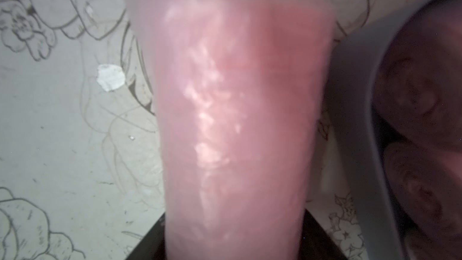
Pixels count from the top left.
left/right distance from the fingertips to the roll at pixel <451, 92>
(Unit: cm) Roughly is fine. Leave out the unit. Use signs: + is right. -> 6
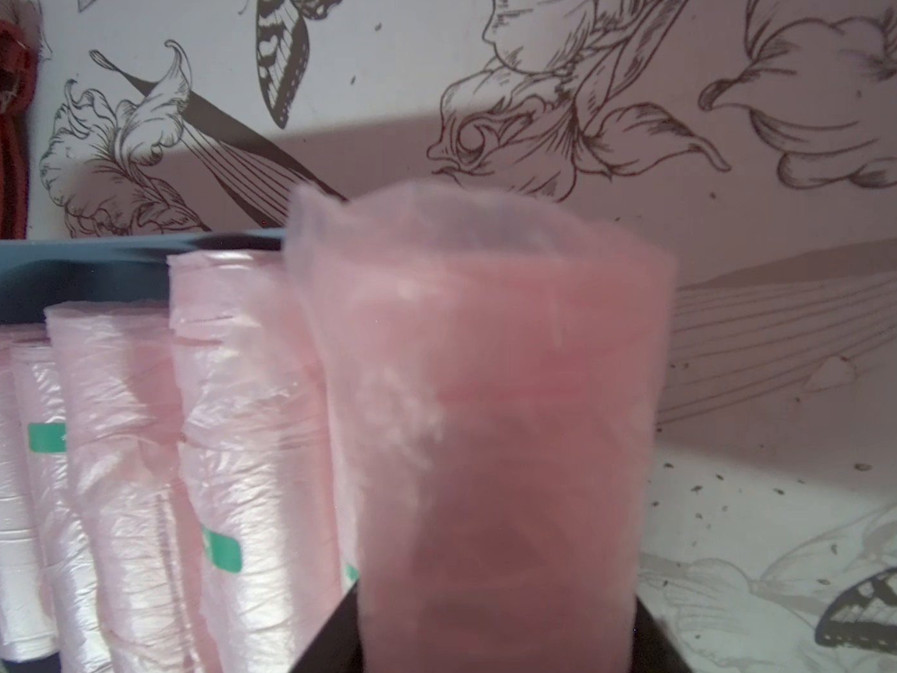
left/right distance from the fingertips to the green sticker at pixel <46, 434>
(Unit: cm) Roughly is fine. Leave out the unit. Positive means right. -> -16
